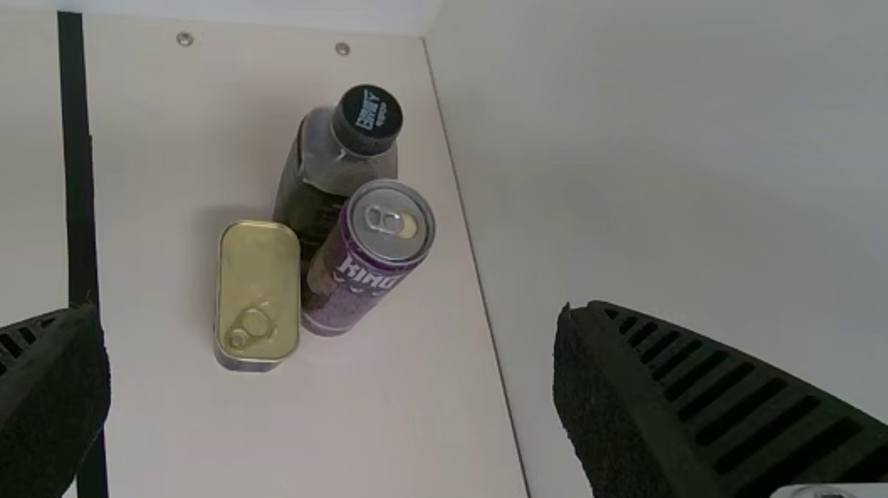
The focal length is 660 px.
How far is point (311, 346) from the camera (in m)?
0.50
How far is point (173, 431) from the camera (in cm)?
44.6
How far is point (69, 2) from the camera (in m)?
0.52
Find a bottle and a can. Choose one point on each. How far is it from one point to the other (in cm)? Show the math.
Bottle: at (346, 140), depth ≈ 38.9 cm
Can: at (380, 240), depth ≈ 37.5 cm
Difference across the image ≈ 6.3 cm
Depth difference = 38.9 − 37.5 = 1.4 cm
Straight-line distance = √(difference across the image² + depth difference²) = √(6.3² + 1.4²) = 6.5 cm
